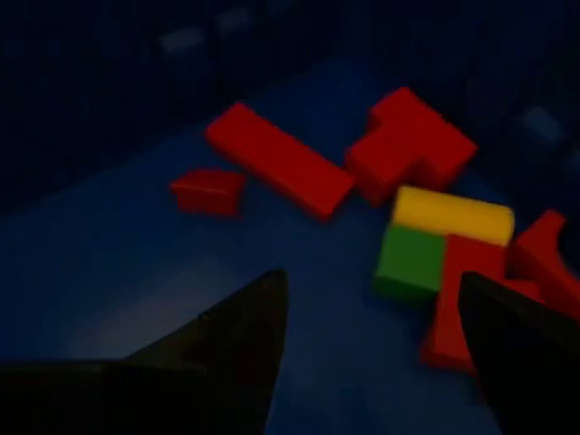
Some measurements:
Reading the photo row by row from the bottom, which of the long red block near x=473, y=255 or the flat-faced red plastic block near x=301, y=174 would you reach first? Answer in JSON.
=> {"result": "the long red block"}
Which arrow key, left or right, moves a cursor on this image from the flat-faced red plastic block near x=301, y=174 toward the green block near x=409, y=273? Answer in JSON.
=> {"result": "right"}
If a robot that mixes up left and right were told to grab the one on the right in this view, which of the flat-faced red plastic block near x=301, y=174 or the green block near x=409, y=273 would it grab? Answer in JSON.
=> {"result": "the flat-faced red plastic block"}
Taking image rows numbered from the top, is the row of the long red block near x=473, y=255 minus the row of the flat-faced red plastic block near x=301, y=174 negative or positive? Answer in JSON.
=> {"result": "positive"}
